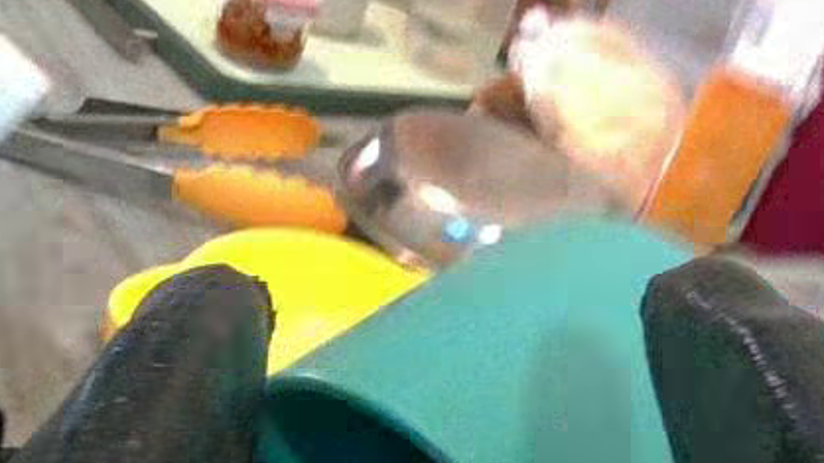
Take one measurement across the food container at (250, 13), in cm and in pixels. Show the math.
True span ≈ 6.8 cm
Opposite edges: (219, 7), (308, 26)
Apparent span = √((308 - 219)² + (26 - 7)²) = 91 px
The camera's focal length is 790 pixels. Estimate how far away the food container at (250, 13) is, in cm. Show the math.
Depth = focal length · true span / apparent span = 790 · 6.8 / 91 = 59.0 cm
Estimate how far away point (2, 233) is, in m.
0.342
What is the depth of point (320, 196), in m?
0.412
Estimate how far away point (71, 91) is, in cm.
48.6
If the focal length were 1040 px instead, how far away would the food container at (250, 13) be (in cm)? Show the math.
Depth = focal length · true span / apparent span = 1040 · 6.8 / 91 = 77.7 cm
